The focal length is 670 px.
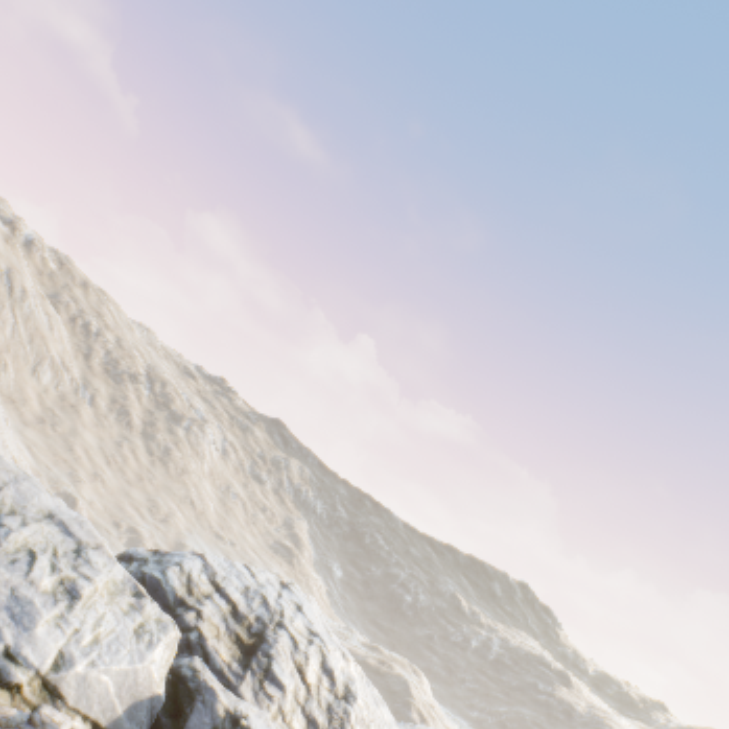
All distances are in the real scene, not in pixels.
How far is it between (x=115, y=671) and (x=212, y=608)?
7.26 m

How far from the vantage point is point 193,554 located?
25.4m

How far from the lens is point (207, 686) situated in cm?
1746

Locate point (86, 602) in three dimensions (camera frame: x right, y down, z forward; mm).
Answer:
(-6562, 5820, 16376)

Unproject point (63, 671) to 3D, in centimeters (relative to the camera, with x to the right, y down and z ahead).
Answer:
(-620, 651, 1418)

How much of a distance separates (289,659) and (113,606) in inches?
330

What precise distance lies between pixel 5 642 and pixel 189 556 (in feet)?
37.2

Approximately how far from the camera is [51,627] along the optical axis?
14822 mm

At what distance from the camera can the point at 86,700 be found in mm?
14650

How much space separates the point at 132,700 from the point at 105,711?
858mm

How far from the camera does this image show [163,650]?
17546 mm

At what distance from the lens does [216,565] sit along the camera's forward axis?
26.0 m

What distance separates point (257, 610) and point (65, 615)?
34.4 feet

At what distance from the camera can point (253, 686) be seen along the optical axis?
20703 millimetres

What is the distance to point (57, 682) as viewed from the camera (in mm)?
14044

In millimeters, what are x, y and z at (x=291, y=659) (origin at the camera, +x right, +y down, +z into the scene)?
(-2498, 10668, 23524)

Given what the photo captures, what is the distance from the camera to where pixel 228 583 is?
25260 mm
